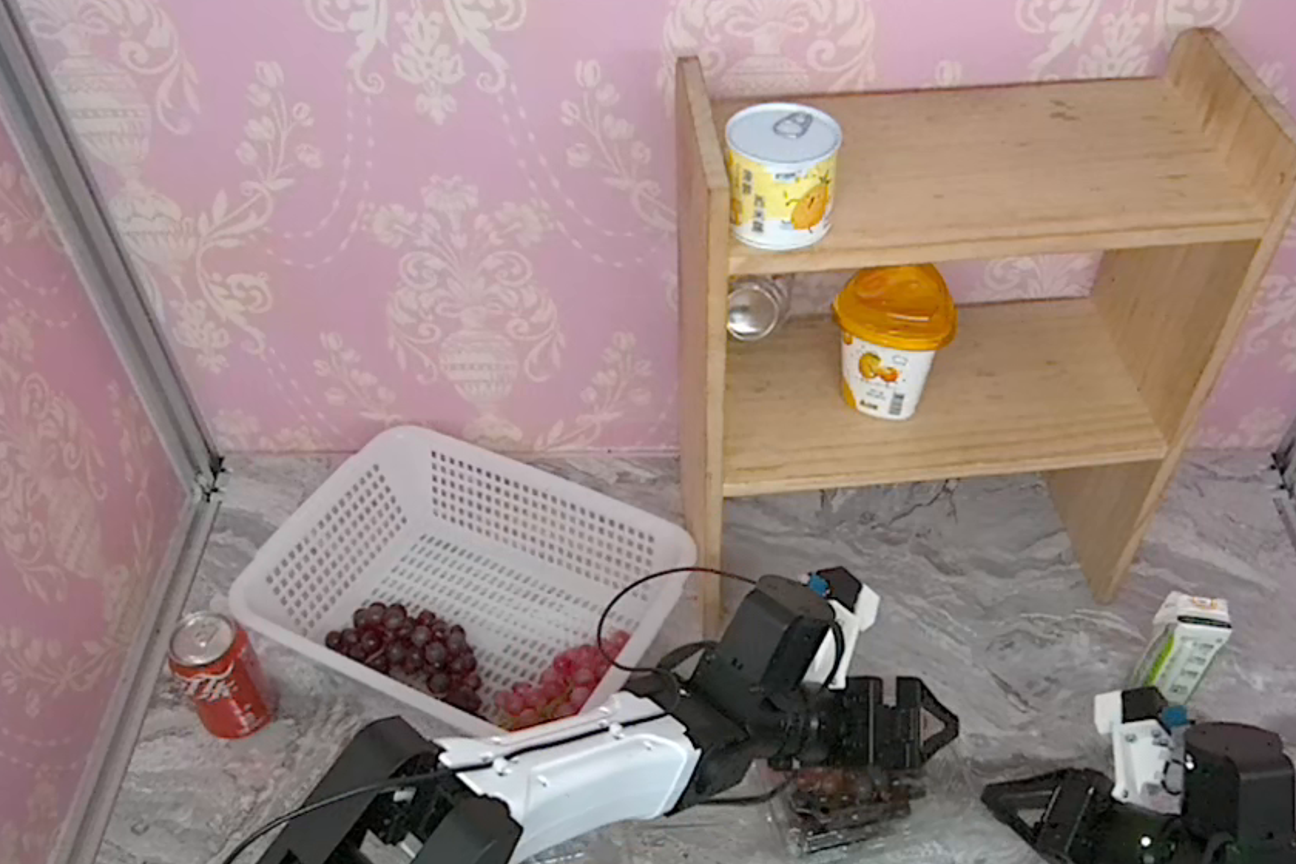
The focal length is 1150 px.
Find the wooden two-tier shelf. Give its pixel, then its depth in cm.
(1031, 286), 109.5 cm
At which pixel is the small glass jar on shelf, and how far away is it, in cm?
(756, 303), 96.4 cm
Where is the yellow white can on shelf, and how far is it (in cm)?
(781, 185), 72.2 cm
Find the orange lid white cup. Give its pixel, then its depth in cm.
(892, 321), 89.5 cm
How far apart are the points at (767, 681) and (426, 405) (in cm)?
61.7
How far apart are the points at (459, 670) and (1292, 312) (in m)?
0.871
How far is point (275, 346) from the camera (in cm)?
115.5
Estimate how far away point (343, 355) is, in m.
1.167
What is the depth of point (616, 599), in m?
0.825
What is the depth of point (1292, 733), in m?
1.024
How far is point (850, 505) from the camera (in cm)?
119.3
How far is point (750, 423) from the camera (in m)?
0.967
